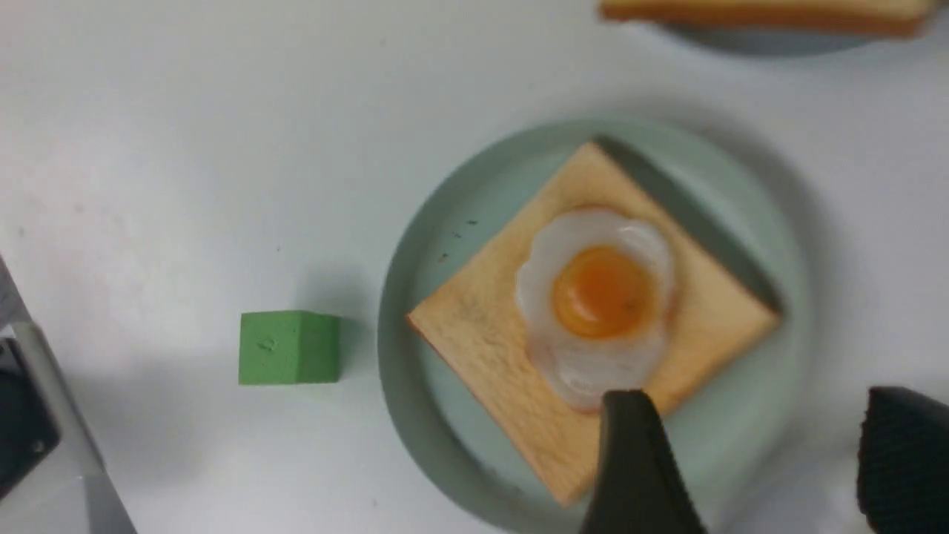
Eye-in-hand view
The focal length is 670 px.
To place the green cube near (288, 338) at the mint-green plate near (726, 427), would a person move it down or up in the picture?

Down.

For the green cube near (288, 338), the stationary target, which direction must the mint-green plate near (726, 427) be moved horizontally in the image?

Left.

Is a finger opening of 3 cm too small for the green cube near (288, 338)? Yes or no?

Yes.

